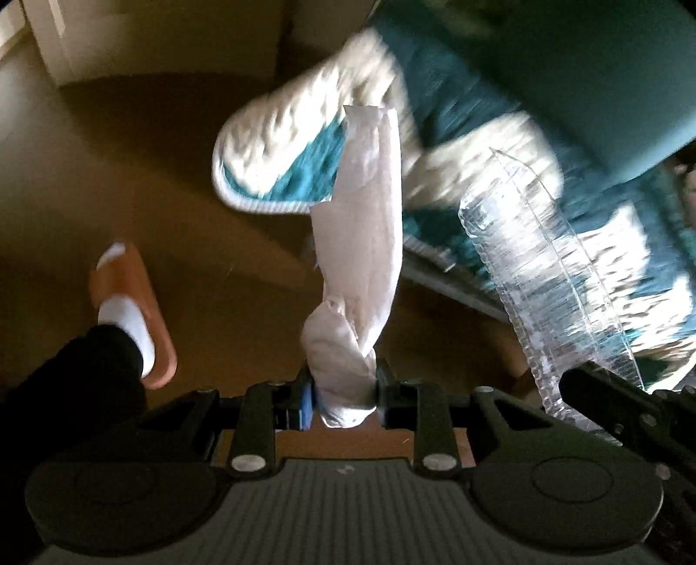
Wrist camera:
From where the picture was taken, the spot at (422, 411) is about 3.2 inches away.
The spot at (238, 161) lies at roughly 10.5 inches from the camera.
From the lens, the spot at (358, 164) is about 5.0 inches away.
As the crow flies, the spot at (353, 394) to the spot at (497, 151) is 8.2 inches.
